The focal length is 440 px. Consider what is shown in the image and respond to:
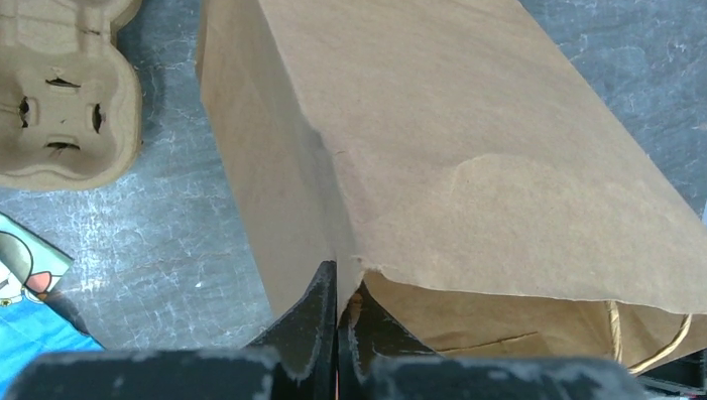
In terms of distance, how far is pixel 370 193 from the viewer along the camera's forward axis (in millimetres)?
138

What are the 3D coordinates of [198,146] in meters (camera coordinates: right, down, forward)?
(-0.140, -0.048, 0.390)

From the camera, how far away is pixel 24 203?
347 millimetres

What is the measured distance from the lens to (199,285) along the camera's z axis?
1.346ft

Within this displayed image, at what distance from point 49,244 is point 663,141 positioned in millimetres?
741

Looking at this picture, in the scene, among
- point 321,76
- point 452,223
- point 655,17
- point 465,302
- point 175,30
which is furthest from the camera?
point 655,17

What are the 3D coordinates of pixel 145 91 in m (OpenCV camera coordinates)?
(-0.177, -0.092, 0.368)

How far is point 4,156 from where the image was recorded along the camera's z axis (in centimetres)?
28.4

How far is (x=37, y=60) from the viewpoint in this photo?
0.29m

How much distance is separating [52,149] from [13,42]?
0.07 m

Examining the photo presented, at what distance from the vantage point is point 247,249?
1.386ft

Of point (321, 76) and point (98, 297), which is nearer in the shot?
point (321, 76)

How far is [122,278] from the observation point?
0.38m

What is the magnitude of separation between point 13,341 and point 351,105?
1.148 ft

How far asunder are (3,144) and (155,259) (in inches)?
5.86

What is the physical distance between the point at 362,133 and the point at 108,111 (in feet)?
0.74

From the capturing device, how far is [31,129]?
0.31 metres

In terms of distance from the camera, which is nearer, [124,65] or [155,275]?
[124,65]

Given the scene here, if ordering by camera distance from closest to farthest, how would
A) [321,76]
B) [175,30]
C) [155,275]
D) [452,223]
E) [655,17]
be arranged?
1. [452,223]
2. [321,76]
3. [175,30]
4. [155,275]
5. [655,17]

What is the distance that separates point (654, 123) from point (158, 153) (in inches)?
24.53

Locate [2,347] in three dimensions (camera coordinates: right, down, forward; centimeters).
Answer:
(-27.6, 11.6, 32.9)

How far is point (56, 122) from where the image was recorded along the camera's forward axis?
31.5 cm

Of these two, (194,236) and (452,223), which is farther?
(194,236)
